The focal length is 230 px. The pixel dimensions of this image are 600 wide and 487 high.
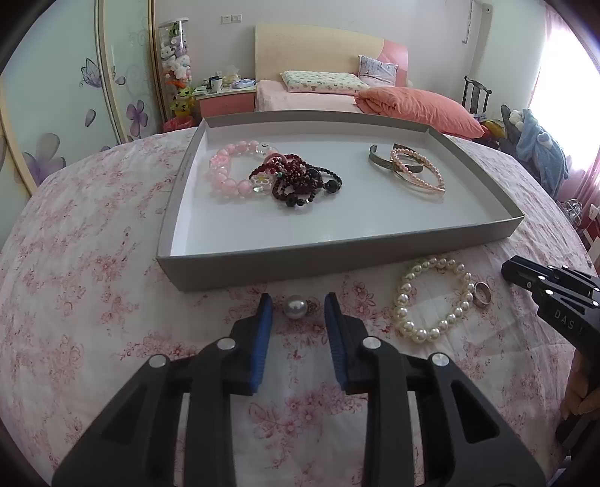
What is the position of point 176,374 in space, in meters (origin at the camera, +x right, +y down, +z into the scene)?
(-0.043, 0.045, 0.062)

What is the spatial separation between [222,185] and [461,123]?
55.11 inches

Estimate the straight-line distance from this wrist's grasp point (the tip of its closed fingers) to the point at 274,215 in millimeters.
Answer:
73

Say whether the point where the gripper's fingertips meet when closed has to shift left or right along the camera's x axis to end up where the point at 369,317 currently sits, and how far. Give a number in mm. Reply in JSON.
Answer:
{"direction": "right", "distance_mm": 42}

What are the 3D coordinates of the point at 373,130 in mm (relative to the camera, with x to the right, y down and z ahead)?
(102, -156, 276)

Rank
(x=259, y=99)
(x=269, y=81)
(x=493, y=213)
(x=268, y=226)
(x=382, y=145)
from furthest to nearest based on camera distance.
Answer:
(x=269, y=81) → (x=259, y=99) → (x=382, y=145) → (x=493, y=213) → (x=268, y=226)

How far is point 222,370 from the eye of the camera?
6.3 cm

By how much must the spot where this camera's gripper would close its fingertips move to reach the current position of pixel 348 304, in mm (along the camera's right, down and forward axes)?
(30, 1, 2)

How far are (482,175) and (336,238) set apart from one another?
22.3 centimetres

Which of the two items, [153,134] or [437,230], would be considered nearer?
[437,230]

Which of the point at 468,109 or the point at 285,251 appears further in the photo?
the point at 468,109

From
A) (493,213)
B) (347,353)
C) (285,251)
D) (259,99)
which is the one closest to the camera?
(347,353)

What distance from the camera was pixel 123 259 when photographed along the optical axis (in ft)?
0.457

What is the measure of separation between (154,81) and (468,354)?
7.610 ft

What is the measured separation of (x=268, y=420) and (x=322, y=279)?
0.292 ft

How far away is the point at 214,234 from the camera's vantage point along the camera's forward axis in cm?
15.8

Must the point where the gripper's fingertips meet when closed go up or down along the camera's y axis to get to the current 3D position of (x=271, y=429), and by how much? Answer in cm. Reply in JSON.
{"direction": "down", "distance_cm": 5.5}

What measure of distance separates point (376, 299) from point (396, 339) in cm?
2.9

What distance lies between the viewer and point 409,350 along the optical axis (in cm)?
11.4

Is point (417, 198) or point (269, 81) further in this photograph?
point (269, 81)

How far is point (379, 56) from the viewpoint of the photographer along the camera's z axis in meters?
1.531

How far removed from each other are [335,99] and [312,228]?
5.001ft

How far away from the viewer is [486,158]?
0.335 metres

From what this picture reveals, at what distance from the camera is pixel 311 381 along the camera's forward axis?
0.103 m

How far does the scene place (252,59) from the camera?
1.478m

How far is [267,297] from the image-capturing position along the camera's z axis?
11.4cm

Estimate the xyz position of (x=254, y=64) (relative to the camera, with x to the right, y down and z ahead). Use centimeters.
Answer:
(-38.8, -155.3, 151.7)
